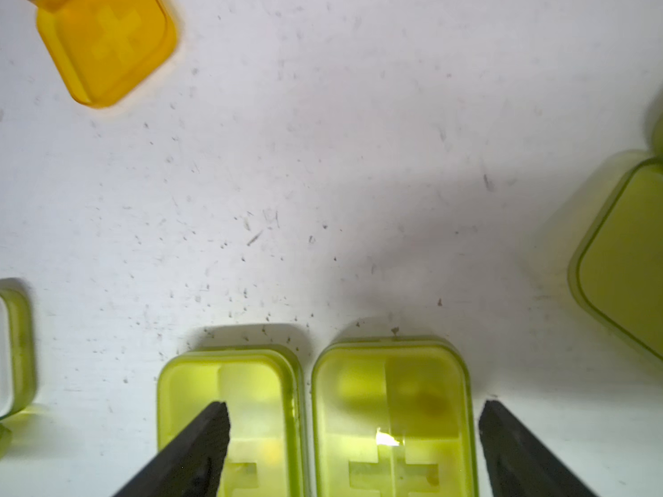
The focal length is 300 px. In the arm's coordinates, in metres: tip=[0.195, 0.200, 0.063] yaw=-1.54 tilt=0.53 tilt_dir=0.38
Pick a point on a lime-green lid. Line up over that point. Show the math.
Lime-green lid: pixel (391, 391)
Spot straight below the gripper: (373, 371)
Gap right in the picture ≈ 0.008 m
Gap up in the picture ≈ -0.007 m
Picture right, in the arm's axes = (cos(yaw), sin(yaw)) = (cos(-1.54), sin(-1.54)) = (0.031, -1.000)
Picture up, in the arm's axes = (-sin(yaw), cos(yaw)) = (1.000, 0.031)
Move = gap right · picture right + gap up · picture up = 0.008 · (0.031, -1.000) + (-0.007) · (1.000, 0.031) = (-0.007, -0.008) m
Target = tip + move = (0.195, 0.200) + (-0.007, -0.008) = (0.188, 0.192) m
Distance to move = √((-0.007)² + (-0.008)²) = 0.011 m
Lined up before the move (within 0.02 m)? 0.011 < 0.02, so yes
